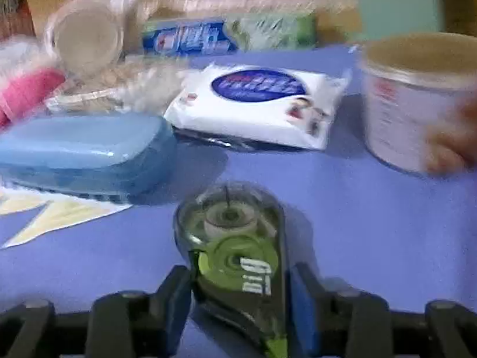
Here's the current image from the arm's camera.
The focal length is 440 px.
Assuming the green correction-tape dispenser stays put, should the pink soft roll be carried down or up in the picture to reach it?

down

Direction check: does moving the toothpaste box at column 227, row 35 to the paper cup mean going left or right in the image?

right

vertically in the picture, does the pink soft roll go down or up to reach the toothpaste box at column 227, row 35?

up

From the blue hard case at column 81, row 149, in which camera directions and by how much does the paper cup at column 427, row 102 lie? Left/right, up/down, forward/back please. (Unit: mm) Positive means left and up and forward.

-175, +20, -41

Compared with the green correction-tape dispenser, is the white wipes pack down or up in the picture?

up

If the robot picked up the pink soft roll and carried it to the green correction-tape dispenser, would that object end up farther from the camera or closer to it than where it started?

closer

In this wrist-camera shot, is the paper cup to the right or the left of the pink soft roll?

right

